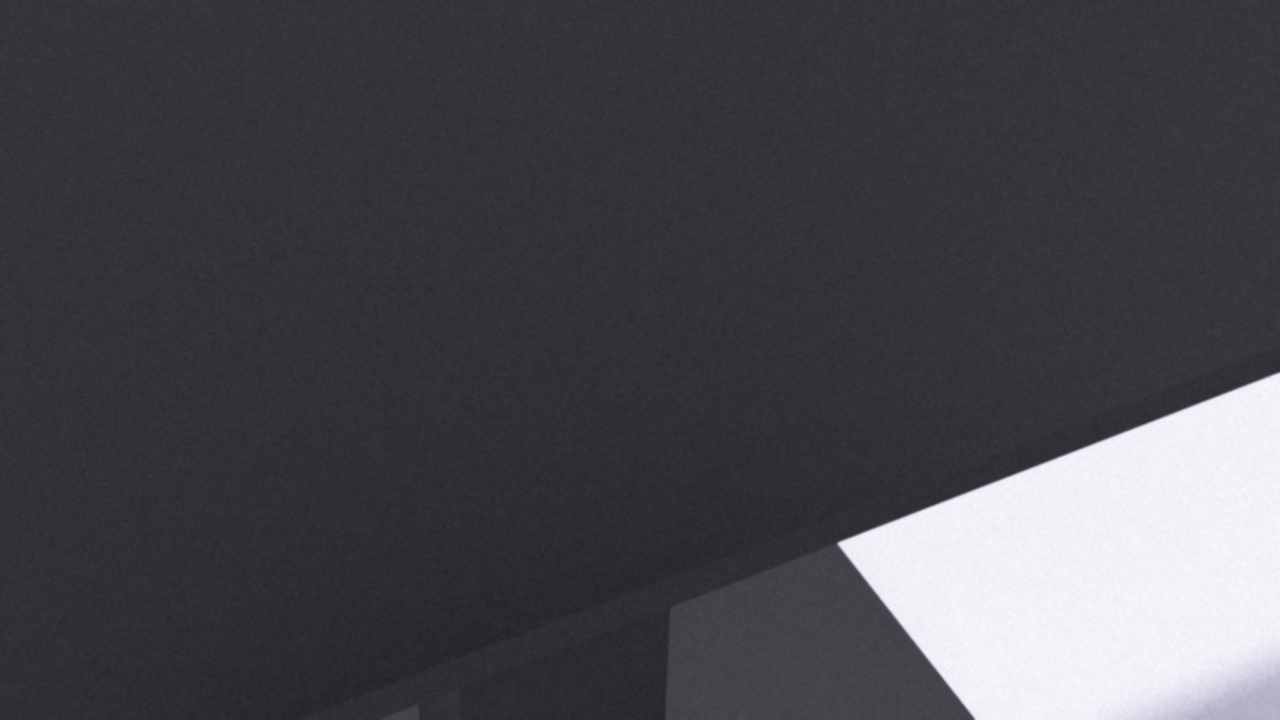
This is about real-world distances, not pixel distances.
The distance separating point [254, 507] and point [837, 521] is roughly 15.7 cm.
Relative to the camera, point [837, 521] sits at a depth of 62.5 cm.
From the lens, point [254, 69] is about 45.8 cm away.
The segment joining point [684, 434] and point [254, 69] has a length of 15.5 cm.
From the lens, point [684, 434] is about 57.7 cm away.
The distance from the camera to point [1047, 261] is 60.0 cm.
The camera is separated from point [254, 507] by 52.6 cm.
Point [1018, 317] appears at a camera distance of 60.8 cm.
